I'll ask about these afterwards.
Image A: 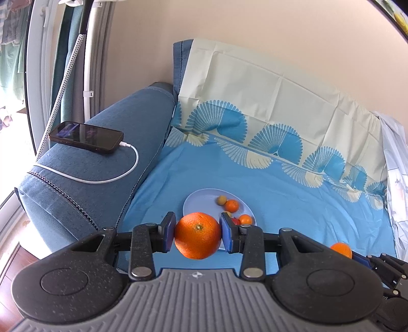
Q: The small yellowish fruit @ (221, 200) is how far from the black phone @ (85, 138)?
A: 36.8 cm
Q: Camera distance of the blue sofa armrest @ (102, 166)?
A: 30.6 cm
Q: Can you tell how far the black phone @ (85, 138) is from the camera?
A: 31.8 cm
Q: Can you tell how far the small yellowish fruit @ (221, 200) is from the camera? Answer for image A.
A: 50.8 cm
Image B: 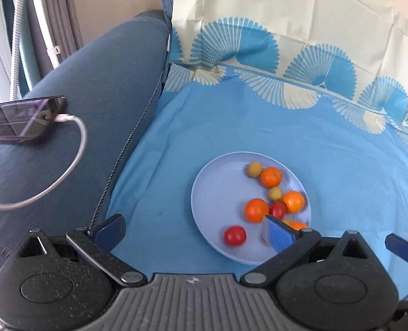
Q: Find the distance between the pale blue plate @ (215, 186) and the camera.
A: 33.3 cm
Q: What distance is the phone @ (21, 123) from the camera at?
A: 17.3 cm
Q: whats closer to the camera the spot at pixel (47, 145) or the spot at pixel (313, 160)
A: the spot at pixel (47, 145)
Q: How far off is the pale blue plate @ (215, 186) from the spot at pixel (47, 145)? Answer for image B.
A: 24.8 cm
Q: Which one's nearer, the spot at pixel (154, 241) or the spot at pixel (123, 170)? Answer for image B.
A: the spot at pixel (154, 241)
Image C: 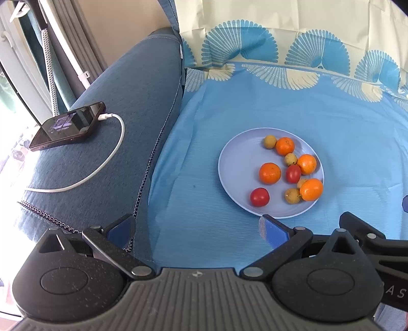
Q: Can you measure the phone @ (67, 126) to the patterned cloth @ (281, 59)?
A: 62.2 cm
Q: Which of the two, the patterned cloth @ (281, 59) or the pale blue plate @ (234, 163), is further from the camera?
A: the patterned cloth
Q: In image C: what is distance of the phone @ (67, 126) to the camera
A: 23.7 cm
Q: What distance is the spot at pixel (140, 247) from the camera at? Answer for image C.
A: 25.9 cm
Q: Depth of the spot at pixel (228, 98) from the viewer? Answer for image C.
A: 46.8 cm
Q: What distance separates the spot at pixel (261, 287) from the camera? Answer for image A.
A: 5.2 cm
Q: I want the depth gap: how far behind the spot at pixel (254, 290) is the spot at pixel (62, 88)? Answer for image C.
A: 50.9 cm
